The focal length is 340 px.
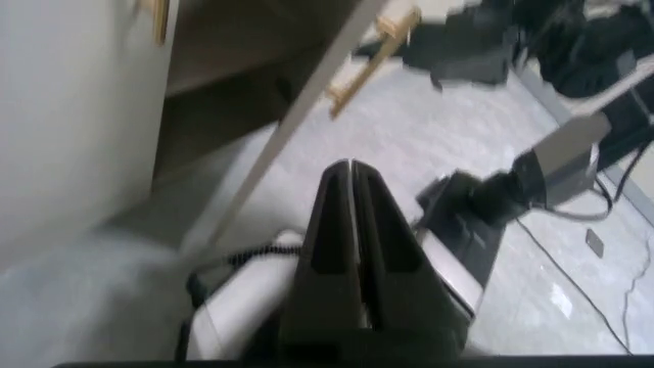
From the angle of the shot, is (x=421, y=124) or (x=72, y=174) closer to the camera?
(x=72, y=174)

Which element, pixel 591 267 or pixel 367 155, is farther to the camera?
pixel 591 267

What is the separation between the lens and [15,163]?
34.2 centimetres

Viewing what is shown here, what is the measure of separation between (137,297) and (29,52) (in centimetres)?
56.7

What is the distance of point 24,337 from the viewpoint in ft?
1.869

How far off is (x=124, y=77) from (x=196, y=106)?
1.375 ft

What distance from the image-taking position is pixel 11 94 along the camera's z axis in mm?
275

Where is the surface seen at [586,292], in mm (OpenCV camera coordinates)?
(1168, 472, 1469)

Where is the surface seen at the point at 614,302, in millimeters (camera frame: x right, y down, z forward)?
(1382, 547, 1564)

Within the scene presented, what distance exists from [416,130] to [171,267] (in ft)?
3.698

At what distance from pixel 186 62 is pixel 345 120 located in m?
0.774

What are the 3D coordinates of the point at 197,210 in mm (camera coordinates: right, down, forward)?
(-315, 54, 813)

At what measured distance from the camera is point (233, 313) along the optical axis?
19.74 inches

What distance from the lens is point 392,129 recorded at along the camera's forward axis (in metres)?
1.356

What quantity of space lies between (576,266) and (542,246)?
271 millimetres

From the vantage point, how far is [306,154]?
3.441ft

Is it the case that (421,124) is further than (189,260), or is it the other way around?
(421,124)

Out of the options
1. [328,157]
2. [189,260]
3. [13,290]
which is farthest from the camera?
[328,157]

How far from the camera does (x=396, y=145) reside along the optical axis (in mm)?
1343

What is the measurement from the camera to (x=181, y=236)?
77.1 centimetres

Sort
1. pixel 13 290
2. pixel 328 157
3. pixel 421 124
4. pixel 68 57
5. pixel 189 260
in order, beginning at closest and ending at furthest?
pixel 68 57, pixel 13 290, pixel 189 260, pixel 328 157, pixel 421 124

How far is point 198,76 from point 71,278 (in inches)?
18.86

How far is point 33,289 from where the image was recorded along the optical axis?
595 mm
